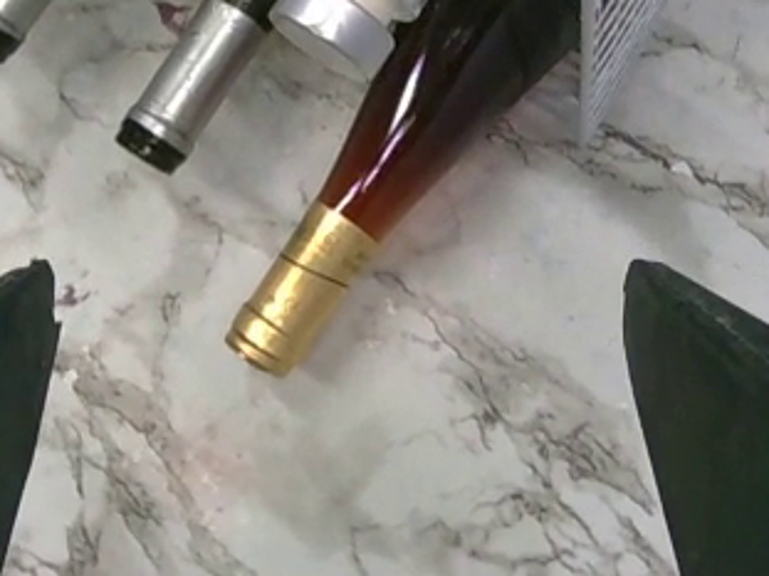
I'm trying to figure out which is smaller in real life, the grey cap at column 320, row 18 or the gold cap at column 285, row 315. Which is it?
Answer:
The grey cap.
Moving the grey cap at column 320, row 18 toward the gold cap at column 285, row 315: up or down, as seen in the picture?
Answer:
Down.
